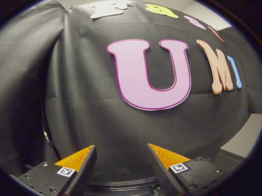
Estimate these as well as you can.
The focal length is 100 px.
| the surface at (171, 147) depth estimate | 32.3 cm |
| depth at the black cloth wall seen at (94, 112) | 30.0 cm |
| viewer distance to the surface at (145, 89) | 31.4 cm |
